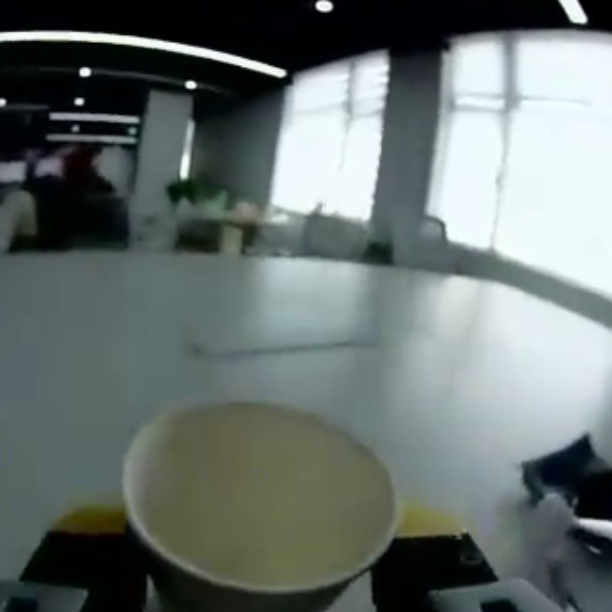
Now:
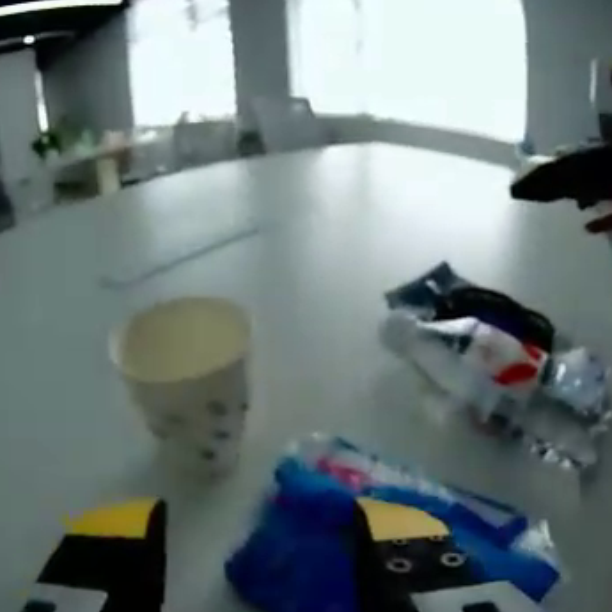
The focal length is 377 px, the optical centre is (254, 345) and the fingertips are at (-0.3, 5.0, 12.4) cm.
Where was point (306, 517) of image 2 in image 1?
out of view
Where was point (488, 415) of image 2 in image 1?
out of view
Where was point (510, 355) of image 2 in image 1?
out of view
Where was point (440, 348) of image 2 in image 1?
[585, 550]
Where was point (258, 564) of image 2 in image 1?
out of view
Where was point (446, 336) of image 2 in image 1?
[600, 539]
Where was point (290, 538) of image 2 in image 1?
out of view
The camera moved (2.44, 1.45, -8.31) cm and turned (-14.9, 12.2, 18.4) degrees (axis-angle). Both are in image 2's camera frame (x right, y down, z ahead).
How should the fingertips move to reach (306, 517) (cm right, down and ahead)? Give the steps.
In image 1: out of view, so can't triangulate
Depth by eye ≈ 14.6 cm
Right of the camera ≈ 2.2 cm
Down from the camera ≈ 7.2 cm
Offset = (right, down, depth) − fingertips = (2.2, 7.2, 14.6) − (-0.3, 5.0, 12.4) = (2.5, 2.2, 2.2) cm
Would the fingertips close on that exact spot? no
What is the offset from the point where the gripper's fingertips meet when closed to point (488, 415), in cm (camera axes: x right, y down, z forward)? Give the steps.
In image 1: out of view, so can't triangulate
Depth by eye ≈ 19.8 cm
Right of the camera ≈ 14.5 cm
Down from the camera ≈ 4.4 cm
Offset = (right, down, depth) − fingertips = (14.5, 4.4, 19.8) − (-0.3, 5.0, 12.4) = (14.8, -0.6, 7.4) cm
Would the fingertips close on that exact spot? no
